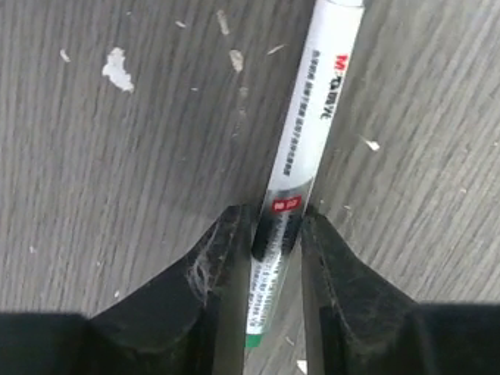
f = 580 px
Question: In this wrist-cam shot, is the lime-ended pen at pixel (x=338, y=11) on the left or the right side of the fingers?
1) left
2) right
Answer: 2)

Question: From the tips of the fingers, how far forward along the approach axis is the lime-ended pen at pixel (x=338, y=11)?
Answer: 0.017 metres

